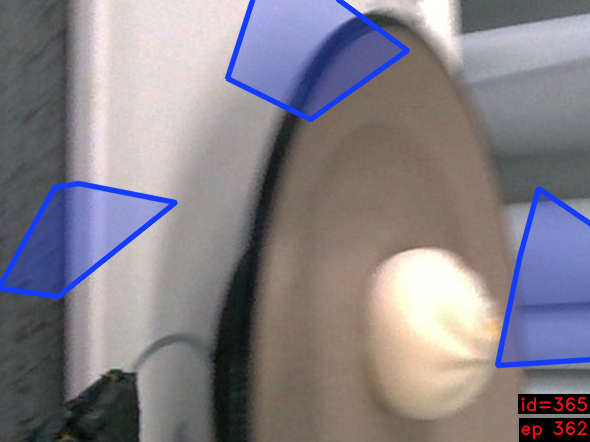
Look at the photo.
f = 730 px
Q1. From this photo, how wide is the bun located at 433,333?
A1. 4.7 cm.

